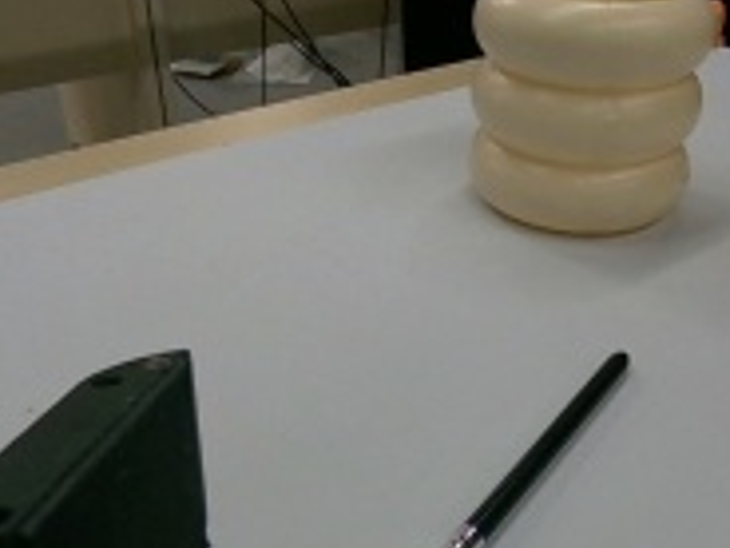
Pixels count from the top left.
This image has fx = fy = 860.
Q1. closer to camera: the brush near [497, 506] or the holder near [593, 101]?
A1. The brush.

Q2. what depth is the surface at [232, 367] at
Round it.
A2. 30 cm.

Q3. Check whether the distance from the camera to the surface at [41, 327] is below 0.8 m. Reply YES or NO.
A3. YES.

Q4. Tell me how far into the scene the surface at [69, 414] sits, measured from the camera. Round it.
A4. 8 cm.

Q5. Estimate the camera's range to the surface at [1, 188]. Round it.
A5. 45 cm.

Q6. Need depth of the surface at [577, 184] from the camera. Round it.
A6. 36 cm.

